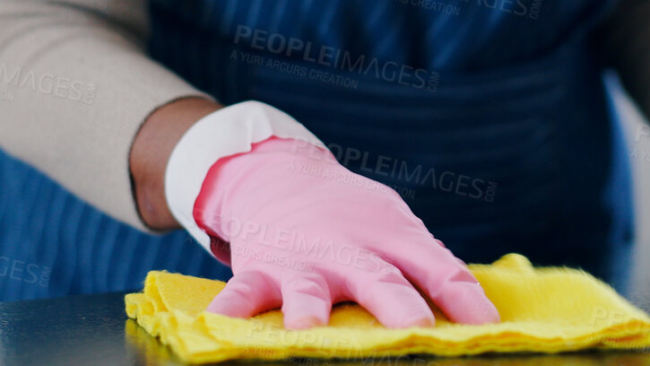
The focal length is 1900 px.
What does the pink rubber glove at <325, 241> measure across? No need to be exact. Around 9 cm
What is the true length of the yellow cleaning cloth at <357, 333>, not its size in pixels? No need to be exact. Around 24 cm
